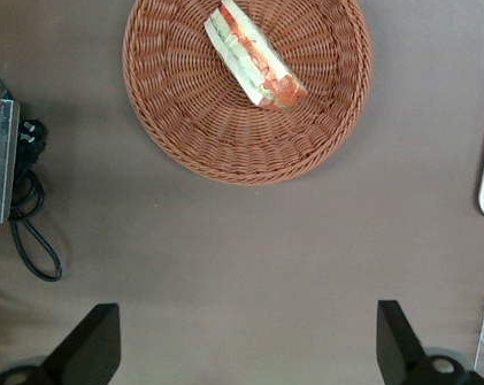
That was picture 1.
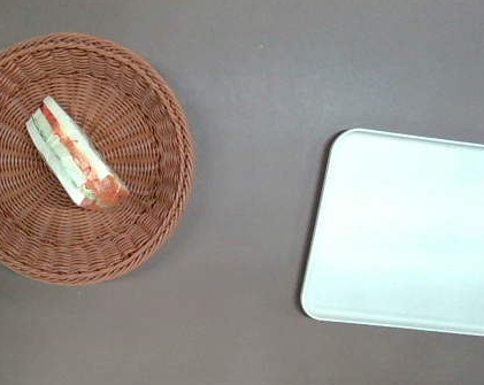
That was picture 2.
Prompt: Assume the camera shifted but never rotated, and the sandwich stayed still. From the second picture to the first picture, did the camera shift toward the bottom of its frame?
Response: yes

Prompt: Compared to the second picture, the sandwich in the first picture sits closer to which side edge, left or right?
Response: right

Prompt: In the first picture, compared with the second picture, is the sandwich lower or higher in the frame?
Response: higher

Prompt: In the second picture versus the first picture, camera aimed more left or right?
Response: right

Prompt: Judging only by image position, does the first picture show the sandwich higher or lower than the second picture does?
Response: higher

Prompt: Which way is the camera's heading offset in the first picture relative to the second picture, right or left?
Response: left

